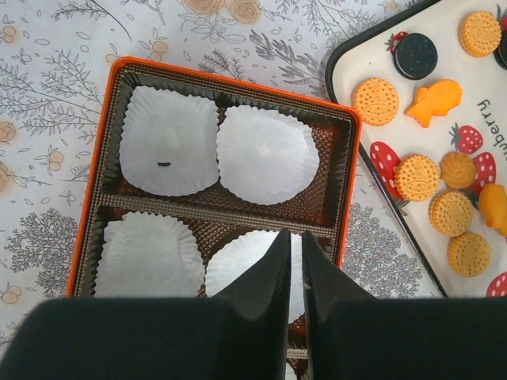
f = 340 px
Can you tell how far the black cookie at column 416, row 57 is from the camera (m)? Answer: About 0.35 meters
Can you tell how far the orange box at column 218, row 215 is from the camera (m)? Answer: About 0.30 meters
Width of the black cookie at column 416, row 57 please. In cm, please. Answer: About 5 centimeters
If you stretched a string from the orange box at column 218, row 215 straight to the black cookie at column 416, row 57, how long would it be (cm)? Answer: About 26 centimeters
